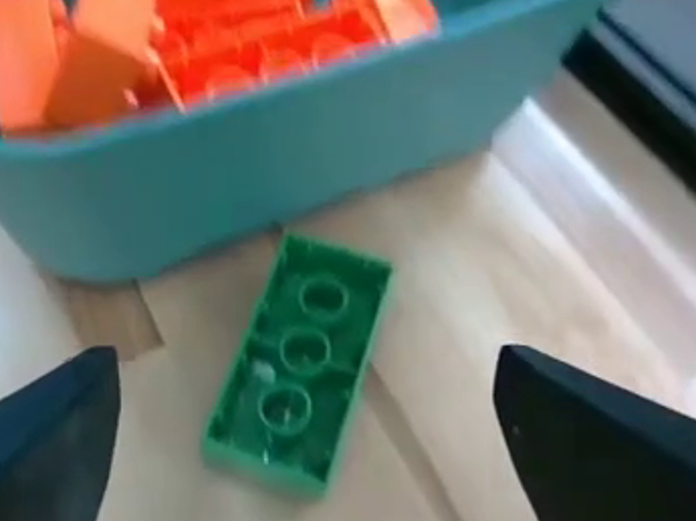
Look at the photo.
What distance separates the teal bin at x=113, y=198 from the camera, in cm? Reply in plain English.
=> The teal bin at x=113, y=198 is at a depth of 14.8 cm.
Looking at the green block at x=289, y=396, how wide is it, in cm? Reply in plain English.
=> A gripper closing on the green block at x=289, y=396 needs an opening of about 3.1 cm.
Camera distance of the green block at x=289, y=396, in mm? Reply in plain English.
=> The green block at x=289, y=396 lies at roughly 163 mm from the camera.
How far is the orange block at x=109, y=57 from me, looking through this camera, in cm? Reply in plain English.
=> The depth of the orange block at x=109, y=57 is 17.0 cm.
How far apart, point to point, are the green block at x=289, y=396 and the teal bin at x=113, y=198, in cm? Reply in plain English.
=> A string stretched from the green block at x=289, y=396 to the teal bin at x=113, y=198 would measure 6.4 cm.
